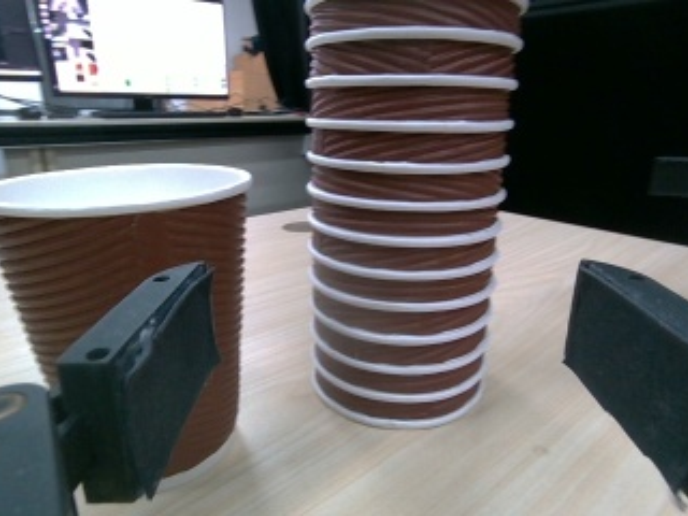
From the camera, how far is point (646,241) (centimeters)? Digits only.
49.8

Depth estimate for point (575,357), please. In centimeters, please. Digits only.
9.4

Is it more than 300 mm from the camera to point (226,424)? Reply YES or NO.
NO

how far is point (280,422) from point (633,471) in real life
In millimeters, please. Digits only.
146

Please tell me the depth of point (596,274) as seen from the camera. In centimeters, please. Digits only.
8.8

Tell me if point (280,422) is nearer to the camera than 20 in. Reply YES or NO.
YES

